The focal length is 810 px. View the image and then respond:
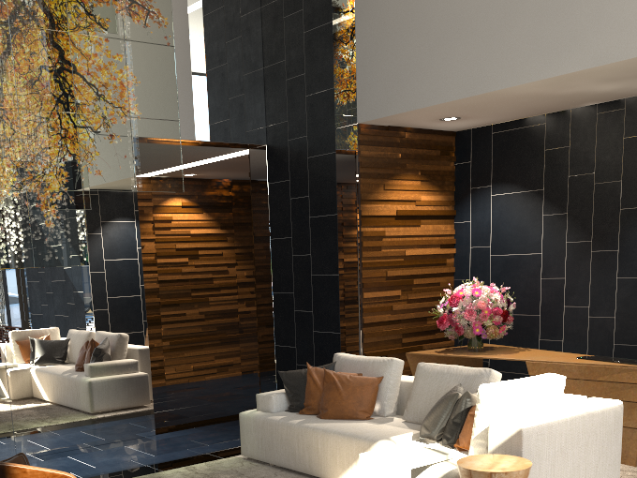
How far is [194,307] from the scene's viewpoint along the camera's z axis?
11476 mm

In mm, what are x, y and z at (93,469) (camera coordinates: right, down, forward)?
(-1872, 1863, 6407)

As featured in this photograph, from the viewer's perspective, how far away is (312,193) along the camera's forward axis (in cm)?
822

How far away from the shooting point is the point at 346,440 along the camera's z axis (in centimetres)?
556

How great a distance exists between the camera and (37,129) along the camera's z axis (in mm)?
6255

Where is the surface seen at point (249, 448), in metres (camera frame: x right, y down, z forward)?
(-0.56, 1.69, 6.46)

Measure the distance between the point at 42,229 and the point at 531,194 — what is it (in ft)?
14.3

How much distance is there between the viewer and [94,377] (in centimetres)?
734

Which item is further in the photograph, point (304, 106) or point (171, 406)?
point (171, 406)

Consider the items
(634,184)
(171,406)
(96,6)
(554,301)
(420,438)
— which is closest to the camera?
(420,438)

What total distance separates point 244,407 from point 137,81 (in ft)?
12.9

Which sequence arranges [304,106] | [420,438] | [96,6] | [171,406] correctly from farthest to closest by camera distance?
[171,406]
[304,106]
[96,6]
[420,438]

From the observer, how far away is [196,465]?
640 centimetres

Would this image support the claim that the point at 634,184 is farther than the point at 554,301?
No

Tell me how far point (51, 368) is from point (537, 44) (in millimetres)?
4688

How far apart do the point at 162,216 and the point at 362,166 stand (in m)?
4.35

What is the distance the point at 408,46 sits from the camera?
7.27 m

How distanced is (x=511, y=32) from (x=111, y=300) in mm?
3993

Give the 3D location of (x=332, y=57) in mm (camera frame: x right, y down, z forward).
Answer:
(110, -1586, 7991)

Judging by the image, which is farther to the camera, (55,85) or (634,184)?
(634,184)

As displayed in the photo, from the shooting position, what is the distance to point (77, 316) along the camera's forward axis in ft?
23.9

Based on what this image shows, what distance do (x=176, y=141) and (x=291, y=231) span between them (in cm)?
186

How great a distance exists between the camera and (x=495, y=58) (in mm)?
6592
